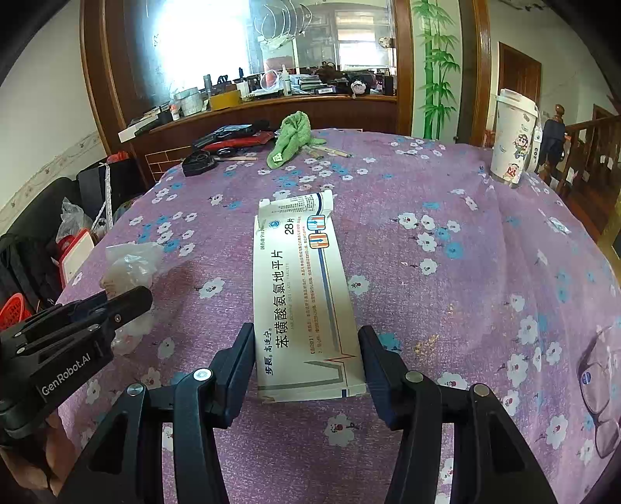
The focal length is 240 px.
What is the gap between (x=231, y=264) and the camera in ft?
0.734

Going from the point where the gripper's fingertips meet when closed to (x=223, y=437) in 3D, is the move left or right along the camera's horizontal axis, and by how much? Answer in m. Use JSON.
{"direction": "left", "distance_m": 0.054}

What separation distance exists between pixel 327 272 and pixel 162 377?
14.9 cm

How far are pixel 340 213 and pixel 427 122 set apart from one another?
28.37 inches

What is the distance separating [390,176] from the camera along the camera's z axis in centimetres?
32.8

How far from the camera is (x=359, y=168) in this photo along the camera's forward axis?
351mm

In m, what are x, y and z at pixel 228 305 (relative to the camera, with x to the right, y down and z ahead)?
(-0.064, 0.032, 0.190)

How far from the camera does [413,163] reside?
36.7 cm

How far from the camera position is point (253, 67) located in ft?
2.003

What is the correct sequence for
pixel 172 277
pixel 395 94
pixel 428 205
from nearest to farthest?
pixel 172 277 < pixel 428 205 < pixel 395 94

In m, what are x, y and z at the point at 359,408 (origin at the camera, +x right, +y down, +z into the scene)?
(0.033, 0.087, 0.126)

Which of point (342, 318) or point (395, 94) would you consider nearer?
point (342, 318)

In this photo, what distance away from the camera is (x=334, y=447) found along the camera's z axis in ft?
0.361

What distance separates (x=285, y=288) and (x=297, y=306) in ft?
0.041

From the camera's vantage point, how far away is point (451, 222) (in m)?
0.243

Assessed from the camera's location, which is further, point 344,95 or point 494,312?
point 344,95

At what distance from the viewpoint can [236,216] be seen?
0.282m

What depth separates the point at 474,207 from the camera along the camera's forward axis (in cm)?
26.1

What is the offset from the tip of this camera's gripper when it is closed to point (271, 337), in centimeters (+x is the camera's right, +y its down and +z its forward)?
(-1.7, -0.4, -2.2)

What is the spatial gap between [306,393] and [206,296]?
14.0 cm

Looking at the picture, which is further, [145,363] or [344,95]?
[344,95]

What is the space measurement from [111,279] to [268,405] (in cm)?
14.0

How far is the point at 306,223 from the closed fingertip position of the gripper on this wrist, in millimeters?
71

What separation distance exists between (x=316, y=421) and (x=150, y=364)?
0.138m

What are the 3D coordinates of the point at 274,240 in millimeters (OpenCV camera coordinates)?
(-19, -17, 147)

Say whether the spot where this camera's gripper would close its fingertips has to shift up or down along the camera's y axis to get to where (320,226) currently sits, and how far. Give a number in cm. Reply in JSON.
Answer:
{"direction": "up", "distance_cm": 6.3}

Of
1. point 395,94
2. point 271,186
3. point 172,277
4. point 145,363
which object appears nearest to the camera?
point 145,363
